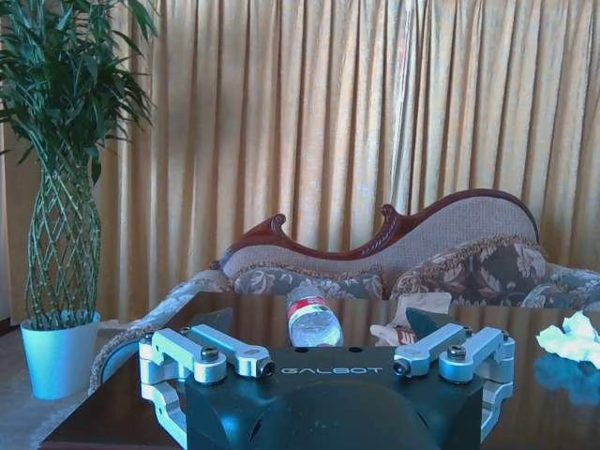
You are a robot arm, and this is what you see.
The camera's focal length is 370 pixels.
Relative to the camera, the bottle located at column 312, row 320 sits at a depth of 19.4 in.
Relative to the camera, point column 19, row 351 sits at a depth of 84.0 in.
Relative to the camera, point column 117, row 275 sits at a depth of 95.8 in.
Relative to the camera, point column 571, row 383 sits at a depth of 17.1 in.
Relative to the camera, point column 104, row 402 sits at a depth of 14.2 in.
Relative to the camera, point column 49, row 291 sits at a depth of 66.4 in.
